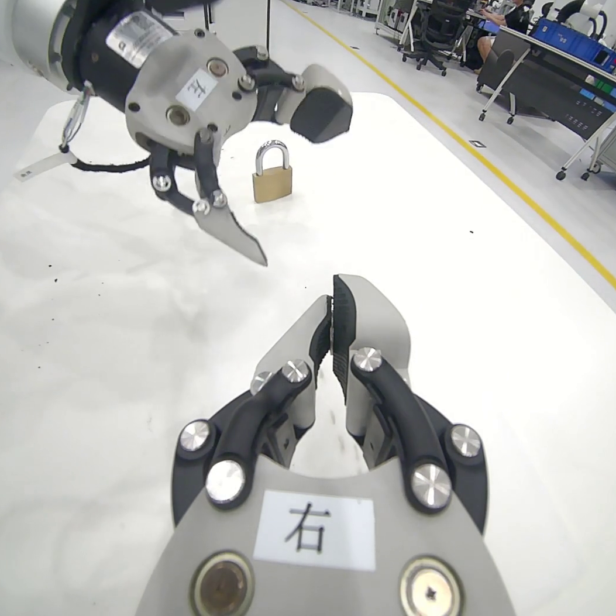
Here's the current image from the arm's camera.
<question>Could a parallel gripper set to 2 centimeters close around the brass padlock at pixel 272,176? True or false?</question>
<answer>false</answer>
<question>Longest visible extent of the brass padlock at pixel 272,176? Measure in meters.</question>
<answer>0.062 meters</answer>
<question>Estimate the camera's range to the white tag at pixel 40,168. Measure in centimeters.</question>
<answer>30.0 centimeters</answer>
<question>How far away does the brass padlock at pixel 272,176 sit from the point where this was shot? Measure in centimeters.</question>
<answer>29.0 centimeters</answer>
